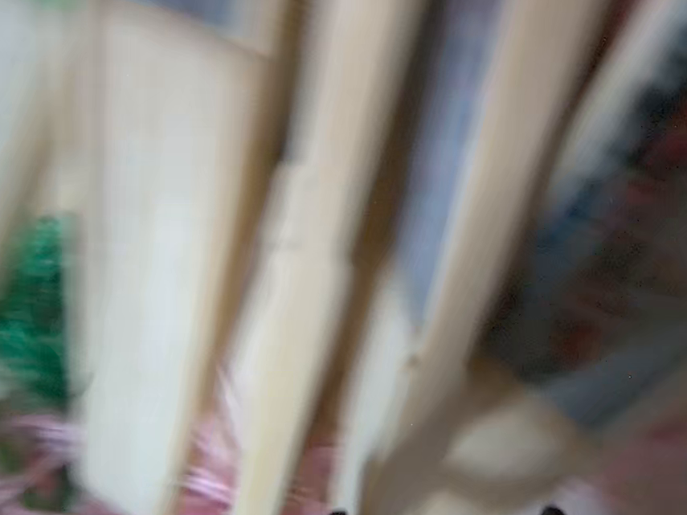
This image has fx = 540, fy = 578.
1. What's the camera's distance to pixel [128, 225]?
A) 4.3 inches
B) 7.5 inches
A)
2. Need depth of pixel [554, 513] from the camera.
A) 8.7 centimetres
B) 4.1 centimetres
A)
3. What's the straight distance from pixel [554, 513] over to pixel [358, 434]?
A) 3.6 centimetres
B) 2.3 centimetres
A)
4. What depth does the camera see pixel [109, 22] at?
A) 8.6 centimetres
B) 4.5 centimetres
A)
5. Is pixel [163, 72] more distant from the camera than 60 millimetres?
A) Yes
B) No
A)
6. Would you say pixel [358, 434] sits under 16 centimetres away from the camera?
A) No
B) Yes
B)
